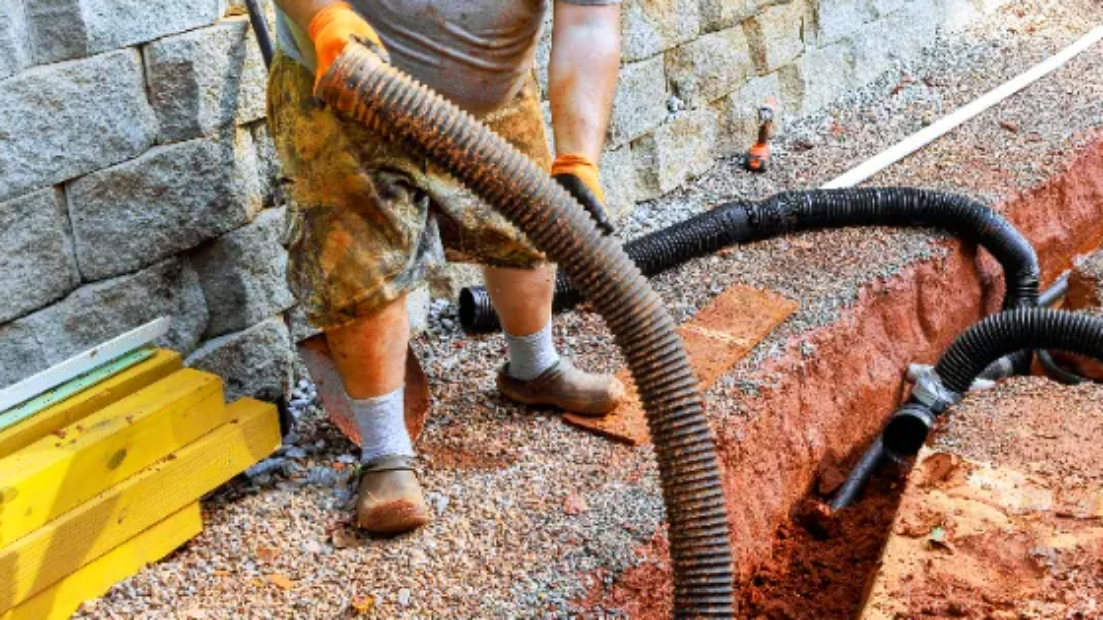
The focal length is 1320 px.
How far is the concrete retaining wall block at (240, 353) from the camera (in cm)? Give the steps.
Opposite edges: (184, 359), (297, 359)
Real span ≈ 31.2 cm
Span in pixels = 297 - 184 = 113 px
Depth = focal length · real span / span in pixels = 1320 · 31.2 / 113 = 364.5 cm
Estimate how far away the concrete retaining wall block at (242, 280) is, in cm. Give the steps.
Opposite edges: (281, 209), (207, 336)
Real span ≈ 39.6 cm
Span in pixels = √((281 - 207)² + (336 - 209)²) = 147 px
Depth = focal length · real span / span in pixels = 1320 · 39.6 / 147 = 355.6 cm
